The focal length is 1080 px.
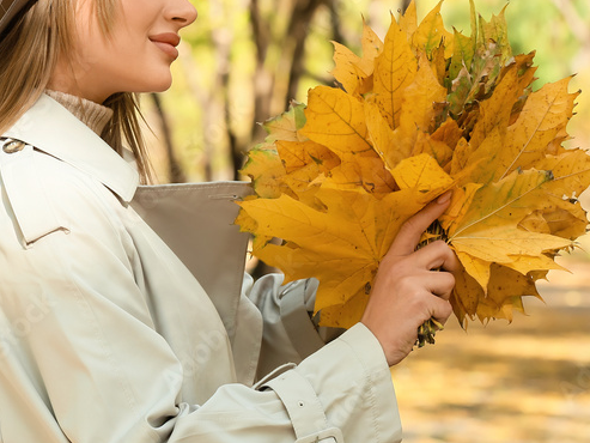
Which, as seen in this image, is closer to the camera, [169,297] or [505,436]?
[169,297]

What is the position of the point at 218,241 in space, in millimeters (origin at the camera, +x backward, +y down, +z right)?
(-2037, 37, -144)

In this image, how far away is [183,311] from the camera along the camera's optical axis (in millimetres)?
1894

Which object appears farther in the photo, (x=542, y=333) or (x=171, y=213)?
(x=542, y=333)

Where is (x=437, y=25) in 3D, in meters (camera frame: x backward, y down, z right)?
(-1.94, -0.35, 0.26)

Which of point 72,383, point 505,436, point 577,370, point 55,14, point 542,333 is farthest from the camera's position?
point 542,333

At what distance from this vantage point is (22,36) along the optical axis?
79.2 inches

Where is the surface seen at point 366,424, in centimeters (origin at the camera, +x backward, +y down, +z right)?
(-172, 32, 11)

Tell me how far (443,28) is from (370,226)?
0.39 m

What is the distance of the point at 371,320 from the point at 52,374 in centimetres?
52

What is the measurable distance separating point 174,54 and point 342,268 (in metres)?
0.54

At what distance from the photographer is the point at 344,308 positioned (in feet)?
6.68

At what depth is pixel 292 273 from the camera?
1.99 m

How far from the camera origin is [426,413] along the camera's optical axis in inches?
425

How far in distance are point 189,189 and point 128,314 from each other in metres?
0.37

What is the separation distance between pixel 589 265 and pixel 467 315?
2812 centimetres

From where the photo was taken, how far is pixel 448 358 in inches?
582

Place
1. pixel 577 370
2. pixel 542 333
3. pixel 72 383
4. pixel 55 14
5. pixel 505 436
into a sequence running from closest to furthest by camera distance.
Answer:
1. pixel 72 383
2. pixel 55 14
3. pixel 505 436
4. pixel 577 370
5. pixel 542 333

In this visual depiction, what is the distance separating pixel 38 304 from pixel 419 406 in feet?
32.2

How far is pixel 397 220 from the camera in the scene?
1885mm

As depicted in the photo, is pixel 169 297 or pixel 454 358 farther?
pixel 454 358

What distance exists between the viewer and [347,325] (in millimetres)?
2058

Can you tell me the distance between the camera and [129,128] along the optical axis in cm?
237
